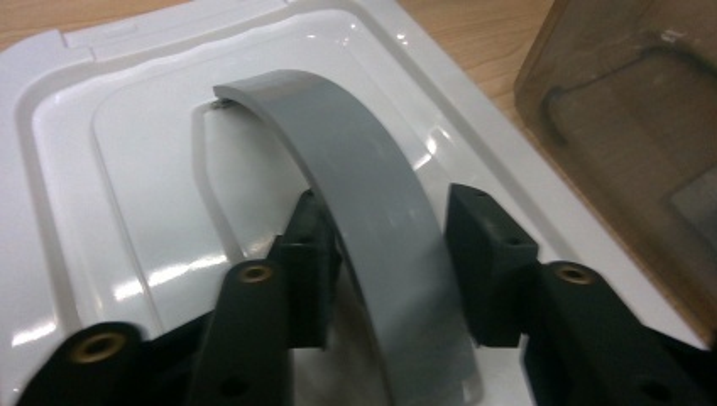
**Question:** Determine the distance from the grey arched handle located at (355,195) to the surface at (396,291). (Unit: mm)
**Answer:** They're about 23 mm apart.

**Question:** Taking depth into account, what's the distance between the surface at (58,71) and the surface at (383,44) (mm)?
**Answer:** About 134 mm, straight-line.

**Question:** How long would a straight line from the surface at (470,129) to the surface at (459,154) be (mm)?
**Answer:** 14 mm

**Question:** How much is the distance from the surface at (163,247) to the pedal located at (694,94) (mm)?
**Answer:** This photo doesn't show any pedal.

